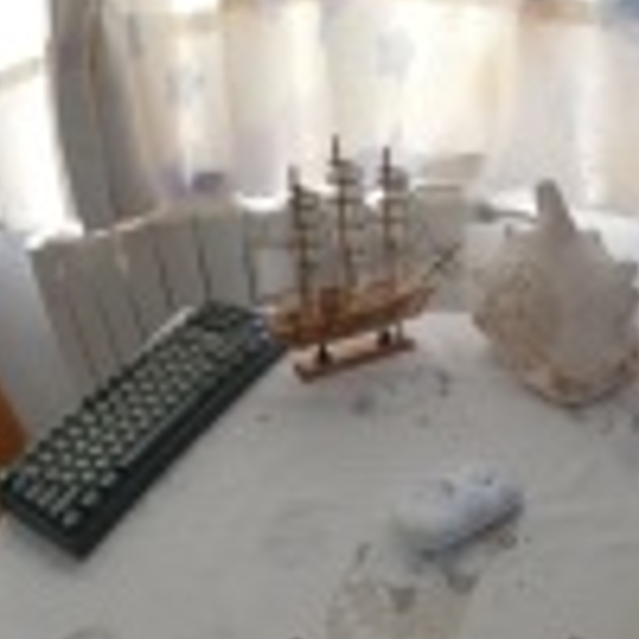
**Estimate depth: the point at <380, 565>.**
35.6 cm

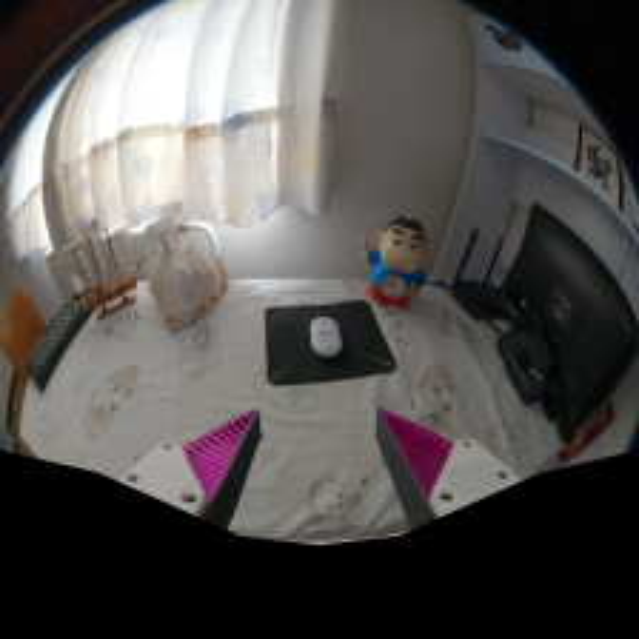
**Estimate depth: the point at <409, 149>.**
62.7 cm

